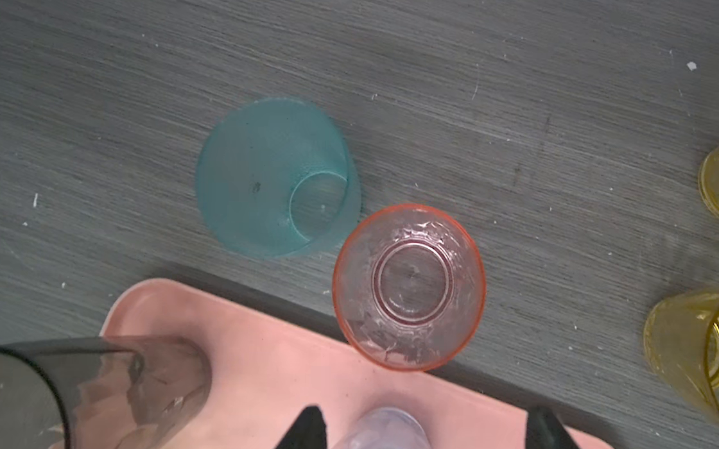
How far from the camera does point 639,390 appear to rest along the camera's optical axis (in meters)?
0.290

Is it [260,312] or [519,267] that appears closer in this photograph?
[519,267]

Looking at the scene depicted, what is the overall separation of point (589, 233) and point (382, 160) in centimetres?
16.8

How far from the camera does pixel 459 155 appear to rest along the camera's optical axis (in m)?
0.326

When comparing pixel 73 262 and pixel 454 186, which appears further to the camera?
pixel 73 262

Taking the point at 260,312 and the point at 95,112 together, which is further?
the point at 95,112

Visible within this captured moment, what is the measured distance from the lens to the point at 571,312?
30.2 centimetres

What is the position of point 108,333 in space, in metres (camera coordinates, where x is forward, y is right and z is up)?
(0.347, -0.171, -0.069)

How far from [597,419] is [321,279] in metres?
0.219

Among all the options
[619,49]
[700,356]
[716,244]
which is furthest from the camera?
[619,49]

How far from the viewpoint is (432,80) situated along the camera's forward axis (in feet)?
1.101

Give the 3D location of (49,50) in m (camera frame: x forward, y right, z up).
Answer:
(0.390, -0.249, 0.137)

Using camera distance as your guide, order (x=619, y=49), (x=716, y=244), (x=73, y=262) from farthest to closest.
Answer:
1. (x=73, y=262)
2. (x=619, y=49)
3. (x=716, y=244)

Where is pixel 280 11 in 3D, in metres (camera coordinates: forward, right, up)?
(0.362, -0.064, 0.168)

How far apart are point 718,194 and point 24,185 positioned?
524 mm

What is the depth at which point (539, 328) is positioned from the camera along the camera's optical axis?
0.305m

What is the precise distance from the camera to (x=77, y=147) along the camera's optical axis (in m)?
0.377

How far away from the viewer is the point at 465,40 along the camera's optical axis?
0.334m

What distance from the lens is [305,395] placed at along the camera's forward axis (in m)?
0.328

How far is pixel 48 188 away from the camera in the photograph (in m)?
0.377

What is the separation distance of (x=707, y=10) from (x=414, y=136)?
270mm

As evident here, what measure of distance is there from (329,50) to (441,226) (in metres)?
0.191

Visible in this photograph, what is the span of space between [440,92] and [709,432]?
0.998ft
